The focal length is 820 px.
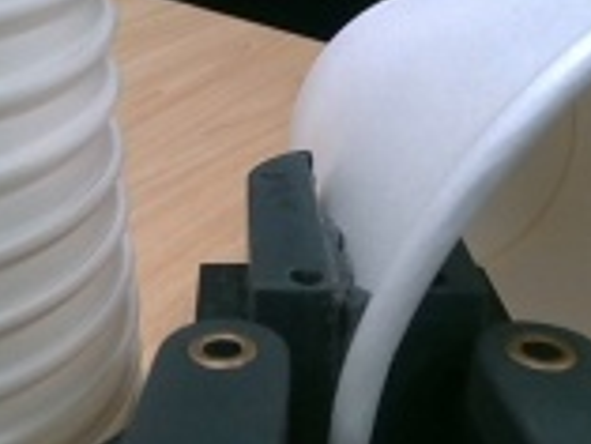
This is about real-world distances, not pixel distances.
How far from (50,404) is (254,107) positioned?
0.352 meters

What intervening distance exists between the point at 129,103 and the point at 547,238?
0.346 m

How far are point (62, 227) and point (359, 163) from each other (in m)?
0.066

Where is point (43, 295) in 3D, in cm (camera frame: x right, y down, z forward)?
(-4.6, 1.3, 14.8)

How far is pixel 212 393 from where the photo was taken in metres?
0.068

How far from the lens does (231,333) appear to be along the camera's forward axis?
7.6 cm

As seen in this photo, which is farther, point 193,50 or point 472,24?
point 193,50

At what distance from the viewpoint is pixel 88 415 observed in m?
0.172

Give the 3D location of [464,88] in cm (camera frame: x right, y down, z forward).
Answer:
(1.7, -1.4, 8.5)

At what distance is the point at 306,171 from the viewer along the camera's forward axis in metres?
0.116

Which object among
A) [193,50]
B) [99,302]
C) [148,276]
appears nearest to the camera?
[99,302]

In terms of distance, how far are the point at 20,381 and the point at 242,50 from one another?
445mm

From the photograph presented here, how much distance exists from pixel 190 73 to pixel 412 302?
47.6cm

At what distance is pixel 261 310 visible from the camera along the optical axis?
8.1cm

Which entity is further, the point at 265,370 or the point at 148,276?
the point at 148,276

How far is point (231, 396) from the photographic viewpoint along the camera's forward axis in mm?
68

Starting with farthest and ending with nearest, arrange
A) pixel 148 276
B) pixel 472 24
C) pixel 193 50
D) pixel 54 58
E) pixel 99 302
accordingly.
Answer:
pixel 193 50, pixel 148 276, pixel 99 302, pixel 54 58, pixel 472 24

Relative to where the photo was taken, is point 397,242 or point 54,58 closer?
point 397,242

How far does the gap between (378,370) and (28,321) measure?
9.0 cm

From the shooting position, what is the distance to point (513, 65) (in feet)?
0.259

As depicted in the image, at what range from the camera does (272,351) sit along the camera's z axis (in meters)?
0.074

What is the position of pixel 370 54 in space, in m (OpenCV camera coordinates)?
(0.013, -0.029, 0.141)

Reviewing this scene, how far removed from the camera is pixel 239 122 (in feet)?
1.573
